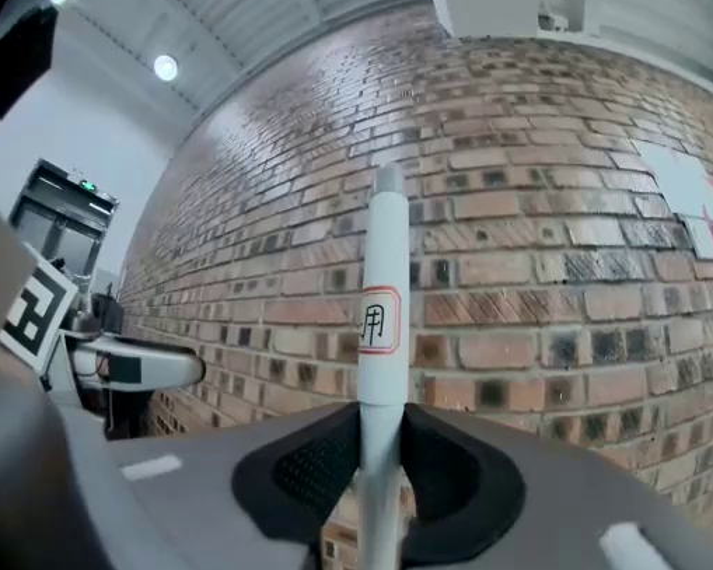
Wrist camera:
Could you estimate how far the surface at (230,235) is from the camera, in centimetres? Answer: That's 67.4 centimetres.
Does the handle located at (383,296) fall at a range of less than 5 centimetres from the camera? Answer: Nope
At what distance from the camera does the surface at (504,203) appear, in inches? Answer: Around 12.0 inches.
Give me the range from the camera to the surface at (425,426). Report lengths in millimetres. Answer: 78 millimetres.
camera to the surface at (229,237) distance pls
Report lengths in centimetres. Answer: It's roughly 67.4 centimetres from the lens.
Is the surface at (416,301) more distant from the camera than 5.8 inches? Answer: Yep
